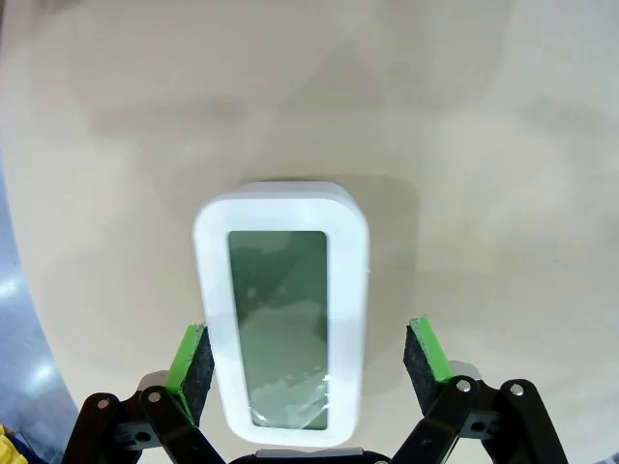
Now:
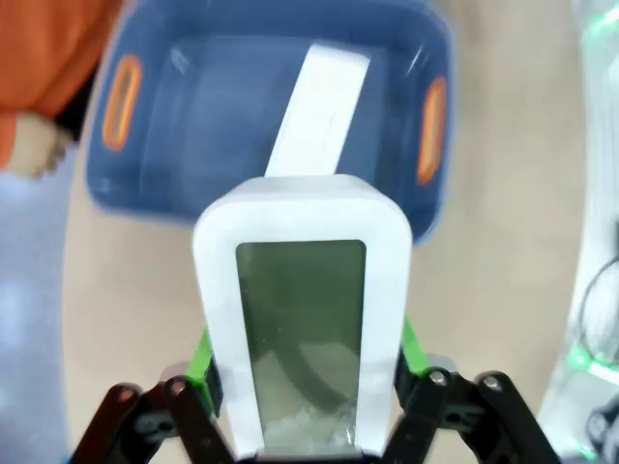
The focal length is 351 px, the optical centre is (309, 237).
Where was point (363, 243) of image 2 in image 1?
moved
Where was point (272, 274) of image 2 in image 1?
moved
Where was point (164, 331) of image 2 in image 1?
[160, 178]
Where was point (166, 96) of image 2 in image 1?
out of view
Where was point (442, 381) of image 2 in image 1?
on the gripper
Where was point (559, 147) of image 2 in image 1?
out of view
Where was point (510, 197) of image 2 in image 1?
out of view
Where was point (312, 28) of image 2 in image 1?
out of view
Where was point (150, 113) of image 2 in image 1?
out of view
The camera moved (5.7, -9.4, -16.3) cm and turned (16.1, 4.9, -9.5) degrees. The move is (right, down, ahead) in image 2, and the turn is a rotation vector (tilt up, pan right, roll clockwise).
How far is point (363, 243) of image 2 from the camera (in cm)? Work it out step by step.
In image 1: it moved, so can't triangulate
Depth: about 10.3 cm
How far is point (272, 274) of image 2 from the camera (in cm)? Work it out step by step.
In image 1: it moved, so can't triangulate
Depth: about 10.6 cm
